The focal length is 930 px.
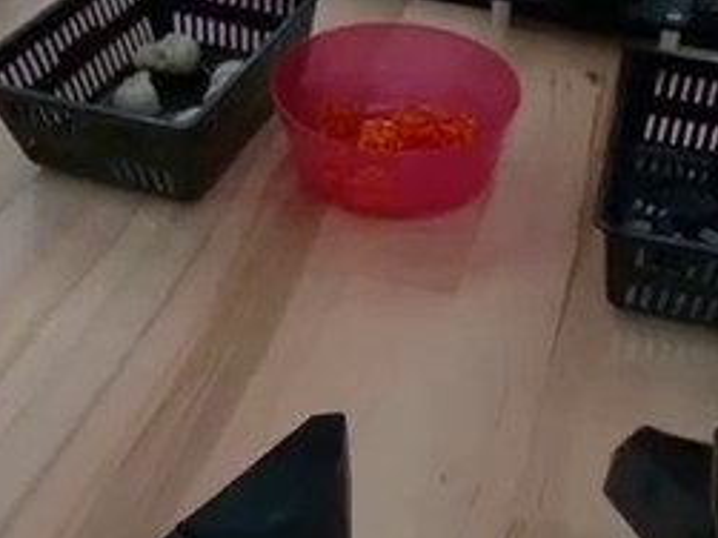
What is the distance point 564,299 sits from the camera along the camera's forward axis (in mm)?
402

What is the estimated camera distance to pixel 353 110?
1.646 ft

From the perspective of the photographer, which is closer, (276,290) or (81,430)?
(81,430)

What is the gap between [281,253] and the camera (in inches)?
16.80

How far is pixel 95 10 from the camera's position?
0.51m

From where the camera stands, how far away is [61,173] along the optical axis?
0.47 m

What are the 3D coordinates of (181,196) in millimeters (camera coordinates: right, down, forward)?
(-81, -34, 453)

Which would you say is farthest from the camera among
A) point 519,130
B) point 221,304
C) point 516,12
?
point 516,12

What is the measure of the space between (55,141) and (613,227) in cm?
25.7

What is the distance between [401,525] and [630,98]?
0.820 feet

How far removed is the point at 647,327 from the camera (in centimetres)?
38.8

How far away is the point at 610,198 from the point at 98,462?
22.4cm

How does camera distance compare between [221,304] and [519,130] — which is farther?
[519,130]

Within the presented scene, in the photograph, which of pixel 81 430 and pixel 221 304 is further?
pixel 221 304

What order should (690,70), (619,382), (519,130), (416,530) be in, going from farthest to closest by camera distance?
(519,130)
(690,70)
(619,382)
(416,530)

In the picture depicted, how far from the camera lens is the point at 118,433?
0.35 m

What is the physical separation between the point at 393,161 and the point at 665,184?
14.5cm

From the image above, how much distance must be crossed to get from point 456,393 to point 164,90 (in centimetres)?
25.1

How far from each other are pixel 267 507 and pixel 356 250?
35.0 cm

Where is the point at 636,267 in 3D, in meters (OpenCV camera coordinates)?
(0.113, -0.001, 0.366)

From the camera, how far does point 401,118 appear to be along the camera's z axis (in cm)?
49.3

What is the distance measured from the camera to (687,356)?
1.229 feet

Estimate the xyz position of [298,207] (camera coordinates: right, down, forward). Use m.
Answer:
(-0.027, -0.029, 0.452)
